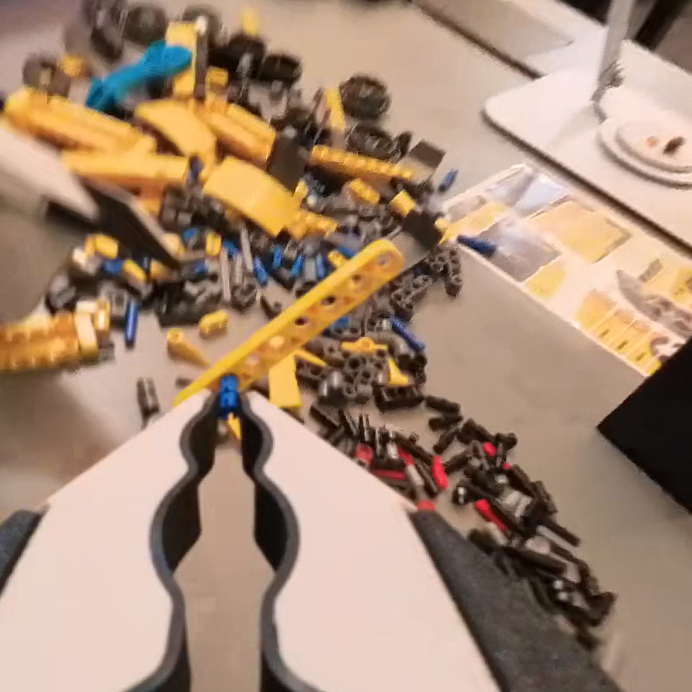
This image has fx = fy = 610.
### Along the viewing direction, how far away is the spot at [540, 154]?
510 millimeters.

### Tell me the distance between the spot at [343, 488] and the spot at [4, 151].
127 millimeters.

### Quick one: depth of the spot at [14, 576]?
72 millimeters.

